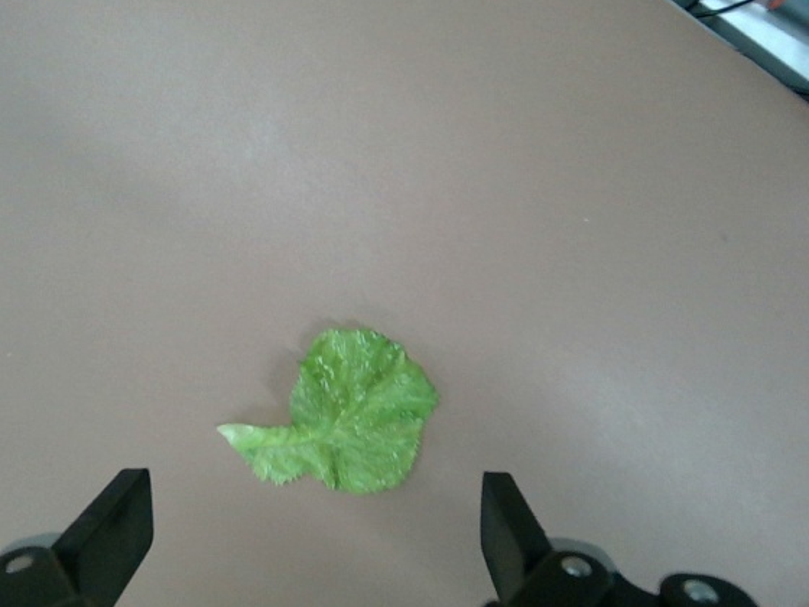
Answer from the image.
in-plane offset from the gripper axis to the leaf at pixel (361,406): right 1.8 cm, down 5.0 cm
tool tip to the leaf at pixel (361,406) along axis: 26.4 cm
